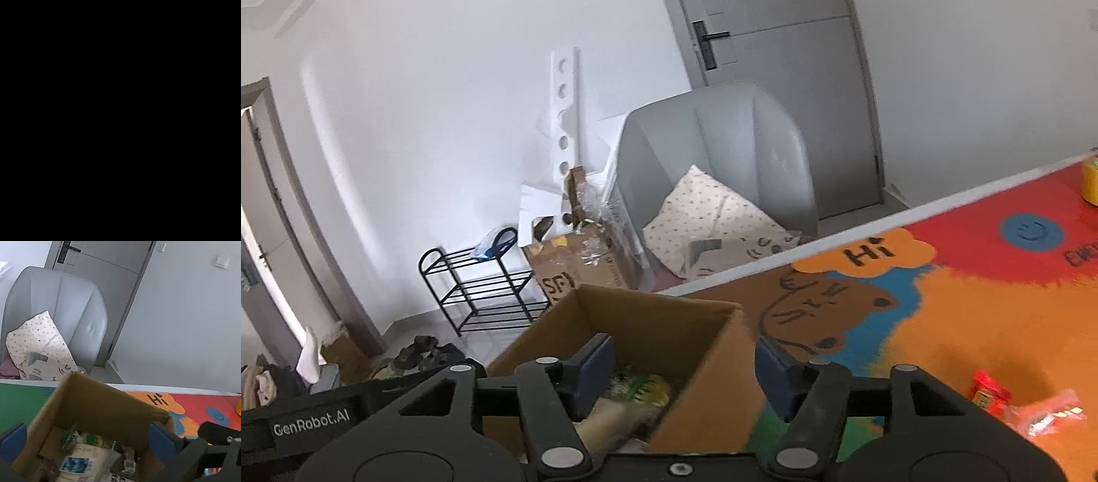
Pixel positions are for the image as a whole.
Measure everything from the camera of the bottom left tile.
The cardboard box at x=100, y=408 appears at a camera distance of 12.0 inches.
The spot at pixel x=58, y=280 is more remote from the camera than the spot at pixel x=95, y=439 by 26.3 inches.
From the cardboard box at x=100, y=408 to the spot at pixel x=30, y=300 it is 29.8 inches.
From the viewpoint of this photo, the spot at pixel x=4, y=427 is 11.0 inches away.
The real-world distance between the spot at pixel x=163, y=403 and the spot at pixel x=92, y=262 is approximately 61.8 inches.
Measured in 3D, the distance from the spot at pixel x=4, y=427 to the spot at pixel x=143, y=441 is 8.1 inches.
